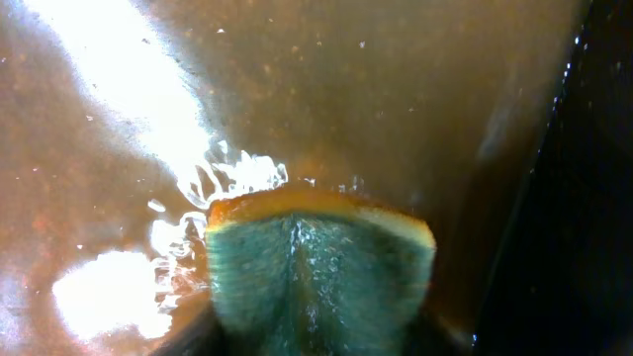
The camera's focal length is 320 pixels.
(1) From the tips of the fingers, how far is it to the green sponge at column 316, row 278 in centimeters? Return JSON.
Solution: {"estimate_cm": 0.7}
